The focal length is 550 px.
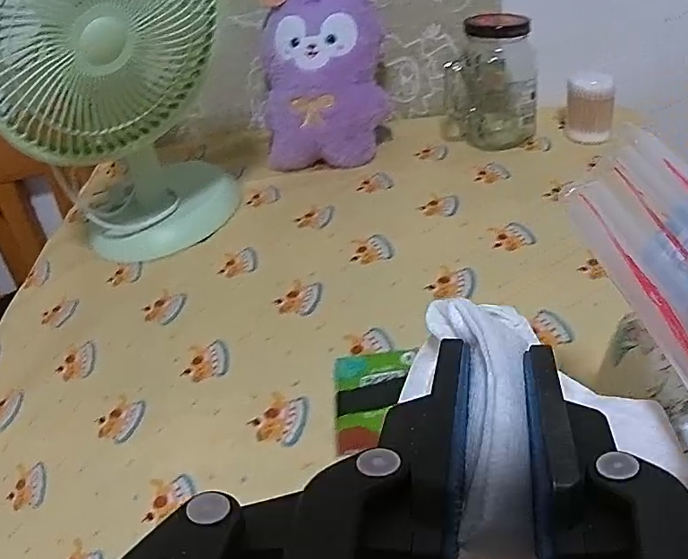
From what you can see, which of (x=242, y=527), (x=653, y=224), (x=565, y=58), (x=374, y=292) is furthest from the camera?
(x=565, y=58)

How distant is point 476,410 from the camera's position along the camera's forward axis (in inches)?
4.07

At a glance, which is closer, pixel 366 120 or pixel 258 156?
pixel 366 120

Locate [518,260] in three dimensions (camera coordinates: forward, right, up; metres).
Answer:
(0.415, 0.135, 0.014)

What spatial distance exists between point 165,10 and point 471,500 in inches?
15.98

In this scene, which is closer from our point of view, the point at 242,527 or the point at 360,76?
the point at 242,527

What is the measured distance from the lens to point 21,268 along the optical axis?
77.6 cm

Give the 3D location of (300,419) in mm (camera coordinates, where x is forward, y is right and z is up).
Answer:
(333, -29, -85)

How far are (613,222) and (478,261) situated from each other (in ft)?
0.928

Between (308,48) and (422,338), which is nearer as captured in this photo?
(422,338)

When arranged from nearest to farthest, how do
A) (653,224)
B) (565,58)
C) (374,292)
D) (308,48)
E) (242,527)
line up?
(242,527) → (653,224) → (374,292) → (308,48) → (565,58)

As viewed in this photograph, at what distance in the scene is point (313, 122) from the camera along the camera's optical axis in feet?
1.839

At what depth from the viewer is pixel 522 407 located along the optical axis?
103 millimetres

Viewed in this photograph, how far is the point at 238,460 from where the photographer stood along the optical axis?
1.033 feet

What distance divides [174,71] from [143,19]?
0.058 meters

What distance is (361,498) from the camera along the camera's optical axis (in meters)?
0.075

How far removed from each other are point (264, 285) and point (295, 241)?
0.203ft

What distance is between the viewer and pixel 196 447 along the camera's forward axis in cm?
32.6

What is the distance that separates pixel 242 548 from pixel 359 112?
0.530 meters

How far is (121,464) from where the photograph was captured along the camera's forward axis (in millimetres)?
321

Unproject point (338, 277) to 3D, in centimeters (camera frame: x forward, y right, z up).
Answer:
(43.7, -0.4, 0.1)

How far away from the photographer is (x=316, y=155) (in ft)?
1.932

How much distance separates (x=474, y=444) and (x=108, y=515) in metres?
0.282
